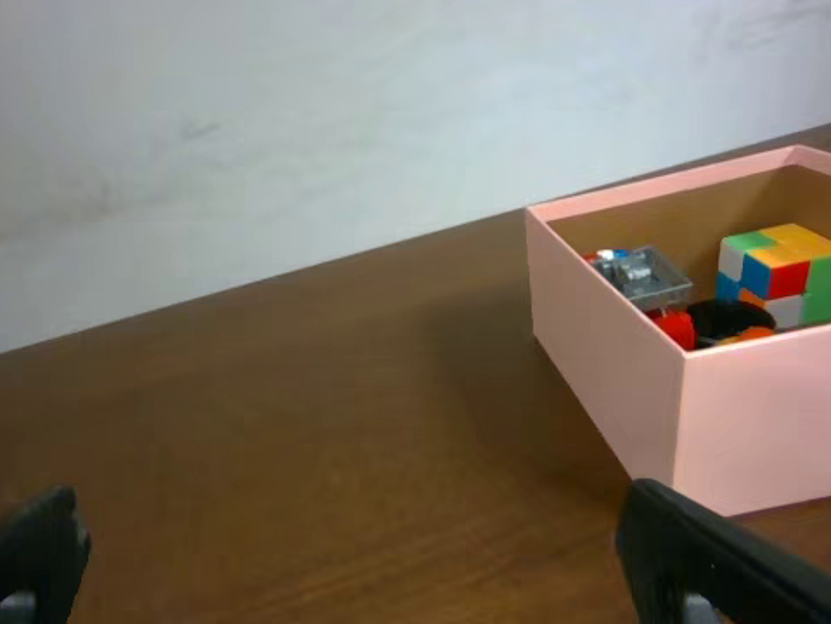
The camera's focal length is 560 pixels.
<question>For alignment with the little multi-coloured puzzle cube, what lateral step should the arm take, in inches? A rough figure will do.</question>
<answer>right 10</answer>
